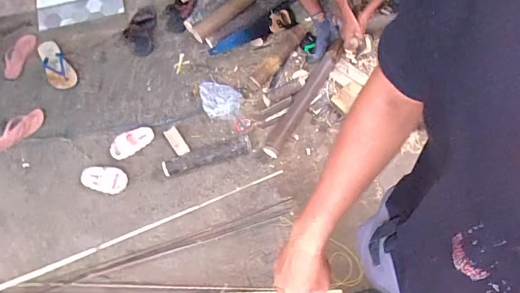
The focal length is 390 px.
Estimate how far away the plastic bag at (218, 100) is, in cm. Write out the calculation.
Endpoints: (200, 99), (243, 99)
Physical size ~ 18.8 cm
Size in the image = 243 - 200 = 43 px
Distance from the camera = focal length * physical size / size in the image = 390 * 18.8 / 43 = 170.5 cm
